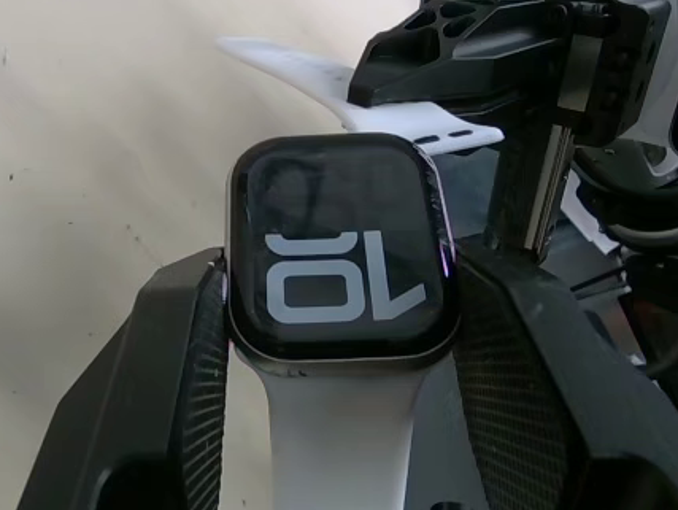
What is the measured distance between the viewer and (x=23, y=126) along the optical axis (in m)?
0.17

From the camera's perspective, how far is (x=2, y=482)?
0.13 m

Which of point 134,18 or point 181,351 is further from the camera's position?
point 134,18

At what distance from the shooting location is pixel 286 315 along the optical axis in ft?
0.29

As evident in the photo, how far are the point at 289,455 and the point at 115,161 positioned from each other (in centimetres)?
13.0

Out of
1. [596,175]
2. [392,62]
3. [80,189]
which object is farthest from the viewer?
[596,175]

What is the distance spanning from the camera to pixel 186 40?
0.825 feet

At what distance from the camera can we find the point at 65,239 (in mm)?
167

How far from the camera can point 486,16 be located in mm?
142

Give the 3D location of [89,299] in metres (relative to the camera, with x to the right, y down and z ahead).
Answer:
(-0.068, 0.012, 0.166)

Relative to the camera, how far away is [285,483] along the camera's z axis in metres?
0.10

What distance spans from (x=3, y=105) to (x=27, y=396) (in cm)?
8.3

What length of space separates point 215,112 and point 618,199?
0.20 m

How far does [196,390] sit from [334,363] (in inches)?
1.00

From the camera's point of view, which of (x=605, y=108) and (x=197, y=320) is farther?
(x=605, y=108)

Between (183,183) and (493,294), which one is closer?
(493,294)

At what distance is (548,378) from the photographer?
6.5 cm

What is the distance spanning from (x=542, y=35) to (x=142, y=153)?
5.11 inches

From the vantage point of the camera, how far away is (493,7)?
145 mm

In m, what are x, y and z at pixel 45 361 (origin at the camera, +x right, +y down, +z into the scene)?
(-0.072, 0.026, 0.149)

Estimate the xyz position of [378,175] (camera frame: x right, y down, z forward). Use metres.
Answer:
(0.006, -0.013, 0.102)

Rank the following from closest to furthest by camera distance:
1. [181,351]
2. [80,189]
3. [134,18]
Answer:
1. [181,351]
2. [80,189]
3. [134,18]
